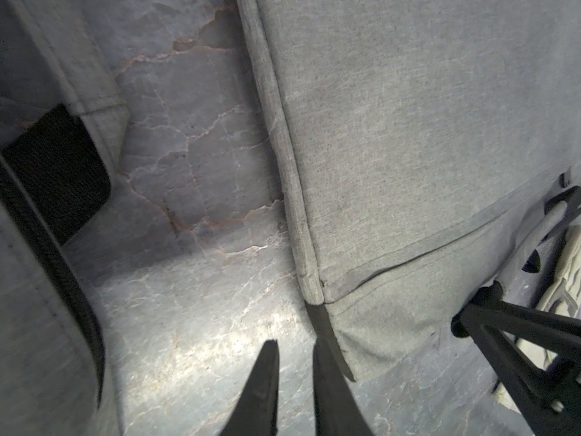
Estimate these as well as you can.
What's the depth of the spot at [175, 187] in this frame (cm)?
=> 12.2cm
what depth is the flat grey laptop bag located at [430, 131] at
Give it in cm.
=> 14.6cm
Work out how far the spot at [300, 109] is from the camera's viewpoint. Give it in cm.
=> 11.2cm
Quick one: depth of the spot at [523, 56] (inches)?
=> 6.9in
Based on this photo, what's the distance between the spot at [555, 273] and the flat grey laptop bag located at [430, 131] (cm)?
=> 35.4cm
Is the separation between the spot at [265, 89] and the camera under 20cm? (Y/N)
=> Y
